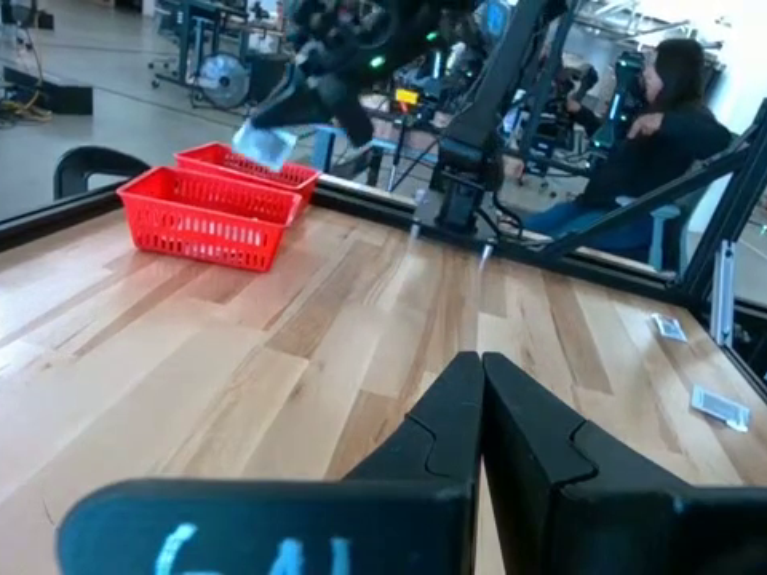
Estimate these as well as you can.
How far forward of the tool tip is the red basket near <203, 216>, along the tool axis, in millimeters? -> approx. 380 millimeters
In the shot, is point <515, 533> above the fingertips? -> no
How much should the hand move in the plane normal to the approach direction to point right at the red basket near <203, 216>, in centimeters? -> left: 23.3 centimeters / down: 4.2 centimeters
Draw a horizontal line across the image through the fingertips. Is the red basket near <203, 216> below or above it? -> above
